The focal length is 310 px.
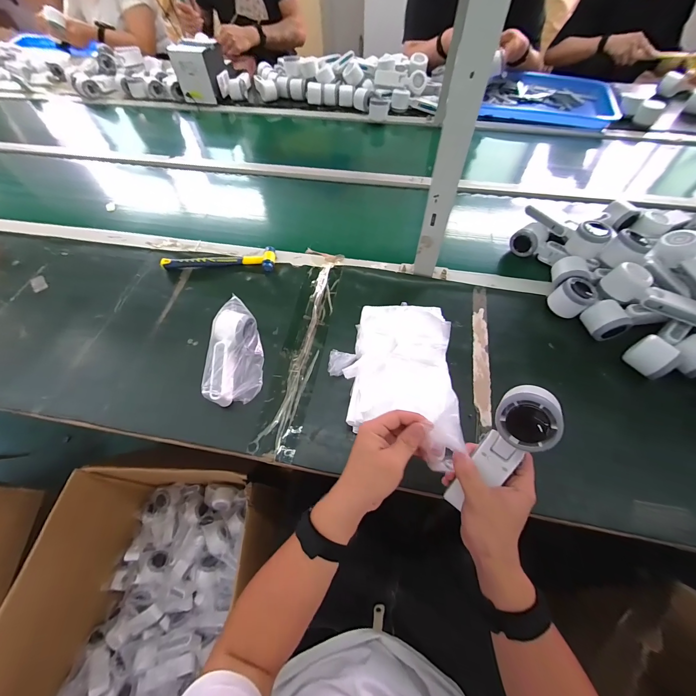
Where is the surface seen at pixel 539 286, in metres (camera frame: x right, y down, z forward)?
(0.378, -0.121, 0.609)

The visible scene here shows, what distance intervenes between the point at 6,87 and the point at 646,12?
8.004ft

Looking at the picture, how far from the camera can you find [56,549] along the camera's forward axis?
0.72m

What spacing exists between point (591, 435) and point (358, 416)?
52.4cm

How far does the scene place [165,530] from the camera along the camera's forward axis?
3.077 ft

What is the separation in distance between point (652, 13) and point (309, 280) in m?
1.63

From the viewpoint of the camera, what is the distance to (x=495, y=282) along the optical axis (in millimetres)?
628

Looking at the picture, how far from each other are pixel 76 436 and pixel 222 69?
1.46 metres

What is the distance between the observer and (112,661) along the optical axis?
0.76 m

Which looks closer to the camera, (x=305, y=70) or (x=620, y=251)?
(x=620, y=251)

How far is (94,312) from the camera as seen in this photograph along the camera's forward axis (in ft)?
2.01

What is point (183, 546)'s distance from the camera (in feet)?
2.80

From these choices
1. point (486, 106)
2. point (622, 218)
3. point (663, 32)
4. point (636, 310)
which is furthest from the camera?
point (663, 32)

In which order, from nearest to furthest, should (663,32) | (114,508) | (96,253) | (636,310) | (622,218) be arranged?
1. (636,310)
2. (622,218)
3. (96,253)
4. (114,508)
5. (663,32)

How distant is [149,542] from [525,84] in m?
1.94

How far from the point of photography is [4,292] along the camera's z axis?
0.66m

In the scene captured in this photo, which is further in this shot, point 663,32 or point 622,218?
point 663,32

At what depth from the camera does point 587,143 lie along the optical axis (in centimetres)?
103.8

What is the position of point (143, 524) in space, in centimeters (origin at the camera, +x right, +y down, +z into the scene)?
(-62.7, 54.1, 94.3)

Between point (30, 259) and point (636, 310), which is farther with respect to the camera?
point (30, 259)

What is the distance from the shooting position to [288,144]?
1689 mm

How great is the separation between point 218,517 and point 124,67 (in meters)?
1.64

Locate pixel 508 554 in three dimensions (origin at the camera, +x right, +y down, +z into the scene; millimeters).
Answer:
(164, 211, 315)
